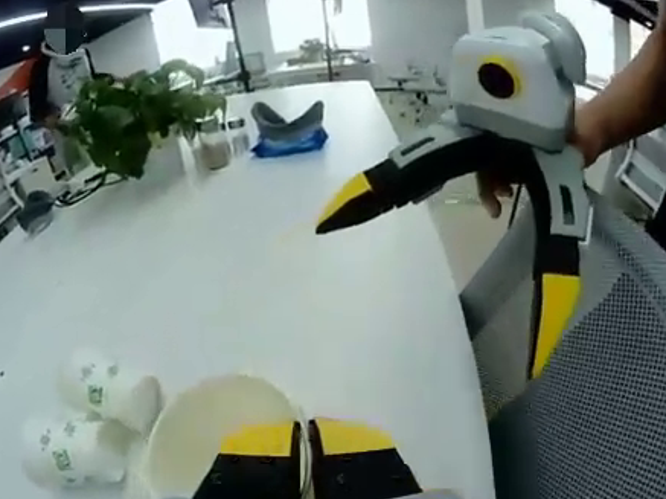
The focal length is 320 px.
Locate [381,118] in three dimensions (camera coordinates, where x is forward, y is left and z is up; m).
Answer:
(0.928, -0.155, 0.402)

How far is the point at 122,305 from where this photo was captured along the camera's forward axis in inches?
14.09

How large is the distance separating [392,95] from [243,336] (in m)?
5.126

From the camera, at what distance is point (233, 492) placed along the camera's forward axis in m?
0.056

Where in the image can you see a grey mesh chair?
[614, 406]

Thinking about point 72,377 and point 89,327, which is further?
point 89,327

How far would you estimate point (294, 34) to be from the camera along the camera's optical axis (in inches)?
173.25

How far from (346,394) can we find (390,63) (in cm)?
541.5

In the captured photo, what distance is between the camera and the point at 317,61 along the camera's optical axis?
3.441 meters

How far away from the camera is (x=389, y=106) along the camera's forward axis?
4.249 m

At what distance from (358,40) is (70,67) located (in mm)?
4577

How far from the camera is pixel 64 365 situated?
0.660 feet

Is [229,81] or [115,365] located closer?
[115,365]

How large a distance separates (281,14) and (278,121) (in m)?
5.003

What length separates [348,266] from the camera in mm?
391

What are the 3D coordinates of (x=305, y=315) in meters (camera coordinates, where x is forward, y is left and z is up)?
(0.332, 0.028, -0.068)

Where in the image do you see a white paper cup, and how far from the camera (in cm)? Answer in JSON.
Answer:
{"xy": [200, 429], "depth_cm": 10.9}

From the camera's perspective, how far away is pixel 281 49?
4.552 meters

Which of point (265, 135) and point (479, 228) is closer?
point (265, 135)

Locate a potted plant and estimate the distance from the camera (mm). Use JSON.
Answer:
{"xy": [134, 116], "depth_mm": 522}
